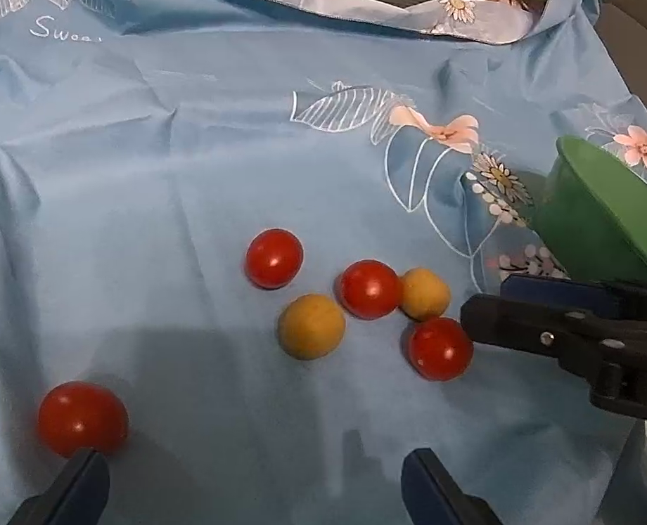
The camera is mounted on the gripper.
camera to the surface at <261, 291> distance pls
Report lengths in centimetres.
19.9 centimetres
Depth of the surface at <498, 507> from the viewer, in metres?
0.137 metres
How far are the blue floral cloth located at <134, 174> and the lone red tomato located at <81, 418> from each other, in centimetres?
15.8 centimetres
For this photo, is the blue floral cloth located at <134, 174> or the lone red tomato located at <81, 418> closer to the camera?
the lone red tomato
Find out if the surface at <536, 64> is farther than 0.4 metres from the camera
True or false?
true
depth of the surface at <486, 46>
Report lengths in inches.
23.1 inches
